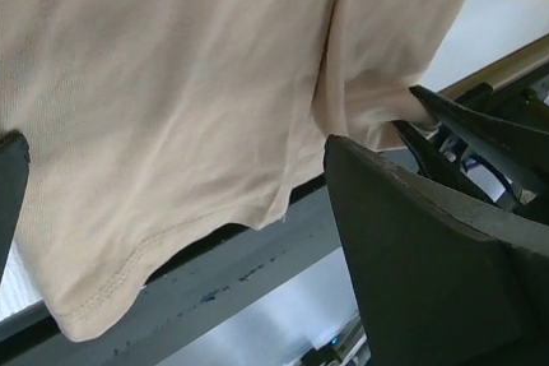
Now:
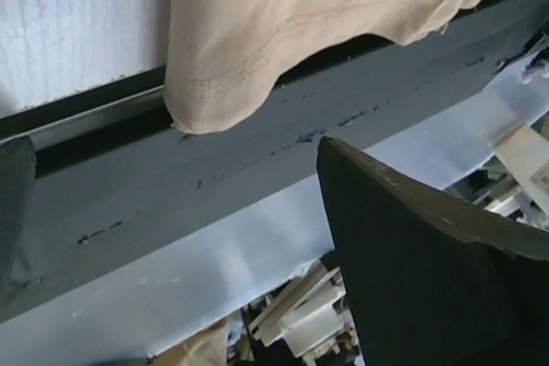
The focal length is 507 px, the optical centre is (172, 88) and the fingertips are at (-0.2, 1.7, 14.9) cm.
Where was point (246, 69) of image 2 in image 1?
[103, 294]
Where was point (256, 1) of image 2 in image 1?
[100, 249]
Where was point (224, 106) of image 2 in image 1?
[91, 323]
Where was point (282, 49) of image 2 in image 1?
[144, 260]
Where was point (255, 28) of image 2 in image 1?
[105, 264]
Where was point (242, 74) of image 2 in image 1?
[100, 298]
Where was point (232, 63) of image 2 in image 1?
[88, 295]
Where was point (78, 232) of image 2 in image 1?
out of view
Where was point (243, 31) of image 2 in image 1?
[94, 271]
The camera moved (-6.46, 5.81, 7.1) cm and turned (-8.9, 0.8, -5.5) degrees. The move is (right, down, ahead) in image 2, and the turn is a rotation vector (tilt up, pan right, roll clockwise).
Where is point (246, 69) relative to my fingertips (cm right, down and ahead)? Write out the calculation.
In image 1: (103, 294)
Lens distortion: small
Without the rotation = (103, 294) rotated by (8.9, -0.8, 5.5) degrees = (84, 200)
Disparity in x = 84 - 246 = -162 px
Pixels from centre = 84 - 172 = -88 px
Depth = (focal length · move right - pixels from centre · move ahead) / disparity = (507 · (-6.46) - (-88) · 7.1) / (-162) = (-3275.22 - (-624.8)) / (-162) = -2650.42 / (-162) = 16.4 cm
Right of the camera = (x - centre x) · depth / focal length = (246 - 172) · 16.4 / 507 = 2.4 cm
Down from the camera = (y - centre y) · depth / focal length = (69 - 88) · 16.4 / 507 = -0.6 cm
From the fingertips = (right, down, depth) - fingertips = (2.4, -0.6, 16.4) - (-0.2, 1.7, 14.9) = (2.6, -2.3, 1.5) cm
If I closed now, would that point be between the fingertips? no
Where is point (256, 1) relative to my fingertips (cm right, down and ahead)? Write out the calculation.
In image 1: (100, 249)
Lens distortion: small
Without the rotation = (100, 249) rotated by (8.9, -0.8, 5.5) degrees = (84, 158)
Disparity in x = 84 - 256 = -172 px
Pixels from centre = 84 - 172 = -88 px
Depth = (focal length · move right - pixels from centre · move ahead) / disparity = (507 · (-6.46) - (-88) · 7.1) / (-172) = (-3275.22 - (-624.8)) / (-172) = -2650.42 / (-172) = 15.4 cm
Right of the camera = (x - centre x) · depth / focal length = (256 - 172) · 15.4 / 507 = 2.6 cm
Down from the camera = (y - centre y) · depth / focal length = (1 - 88) · 15.4 / 507 = -2.6 cm
From the fingertips = (right, down, depth) - fingertips = (2.6, -2.6, 15.4) - (-0.2, 1.7, 14.9) = (2.8, -4.3, 0.5) cm
If I closed now, would that point be between the fingertips? no
